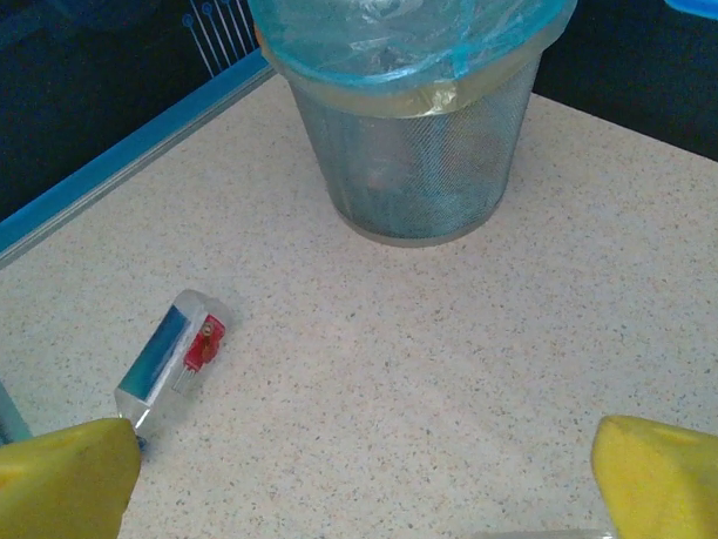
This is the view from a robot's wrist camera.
The blue liner located at (414, 32) or the point at (1, 243): which one is nearer the camera?

blue liner located at (414, 32)

please estimate depth for the point at (219, 256)
Give it in mm. Leave out the unit.

534

In this image, which is closer: the point at (503, 249) or the point at (334, 154)?

point at (334, 154)

In this image, which is closer: the point at (512, 140) or the point at (554, 184)?

point at (512, 140)

At what distance from the camera does the point at (81, 230) appear? Give it in mm. Leave out the unit.

590

The blue liner located at (414, 32) is how far from the point at (334, 154)? Give it in mm. Leave out the unit.

162

